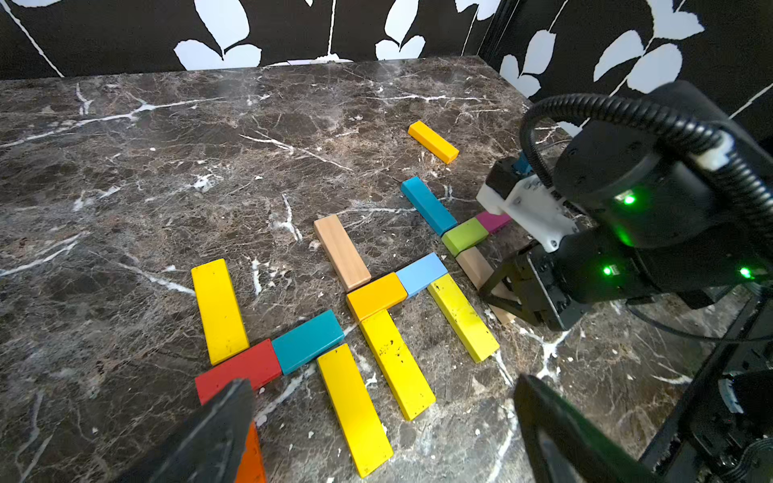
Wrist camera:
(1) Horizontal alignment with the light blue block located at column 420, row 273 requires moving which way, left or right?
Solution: Right.
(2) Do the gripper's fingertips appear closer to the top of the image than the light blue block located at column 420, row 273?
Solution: No.
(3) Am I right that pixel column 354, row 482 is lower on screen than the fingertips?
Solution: Yes.
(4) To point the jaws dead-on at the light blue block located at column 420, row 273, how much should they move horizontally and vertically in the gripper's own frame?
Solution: 47 millimeters to the right / 90 millimeters down.
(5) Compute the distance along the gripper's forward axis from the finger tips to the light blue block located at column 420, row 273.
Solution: 196 millimeters.
